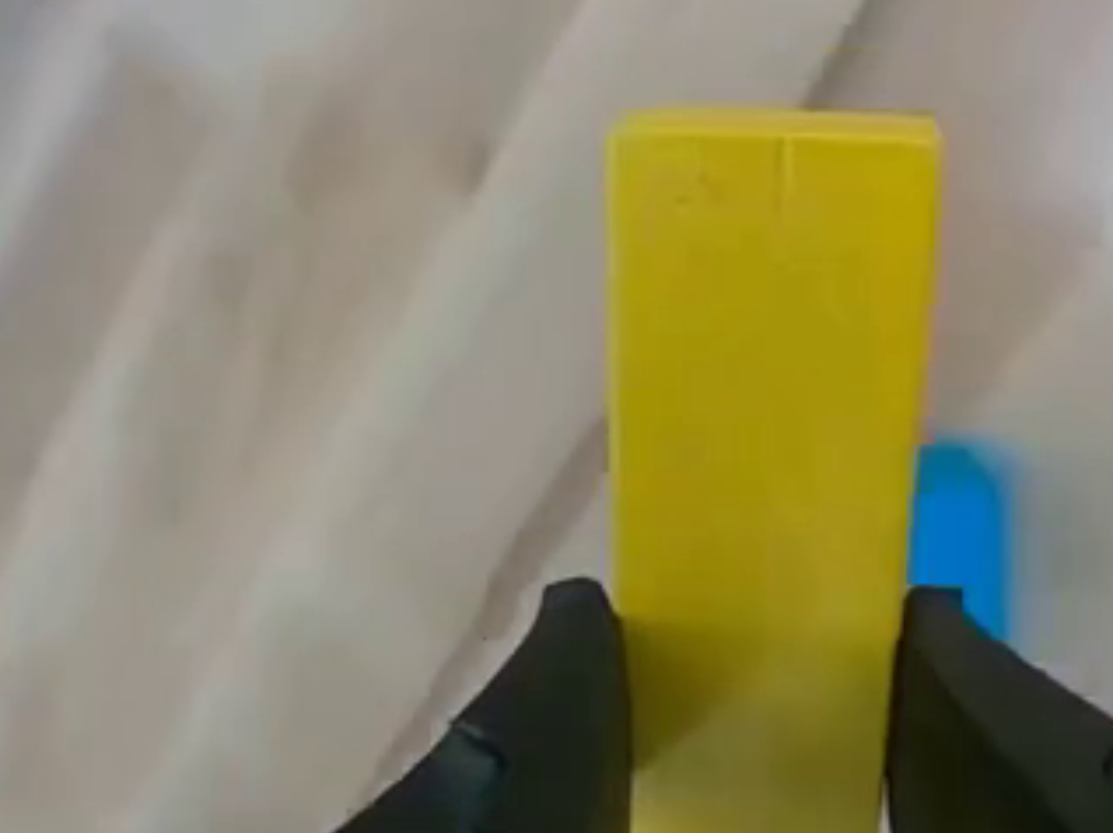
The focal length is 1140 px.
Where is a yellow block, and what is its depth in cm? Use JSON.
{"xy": [775, 204], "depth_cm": 8.2}
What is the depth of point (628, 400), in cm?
8.9
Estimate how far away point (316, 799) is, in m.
0.216
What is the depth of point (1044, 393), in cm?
18.1
